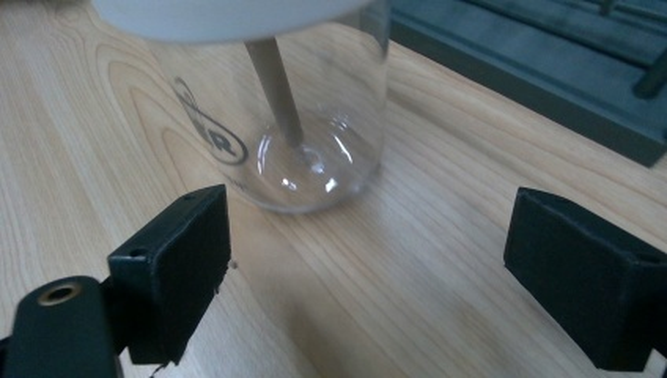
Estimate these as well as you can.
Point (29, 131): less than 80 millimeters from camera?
no

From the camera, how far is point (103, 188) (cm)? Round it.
17 centimeters

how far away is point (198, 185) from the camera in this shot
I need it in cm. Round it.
16 centimeters

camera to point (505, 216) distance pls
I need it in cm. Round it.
14 centimeters

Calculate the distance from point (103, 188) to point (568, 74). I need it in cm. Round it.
23 centimeters

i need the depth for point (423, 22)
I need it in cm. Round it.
20 centimeters

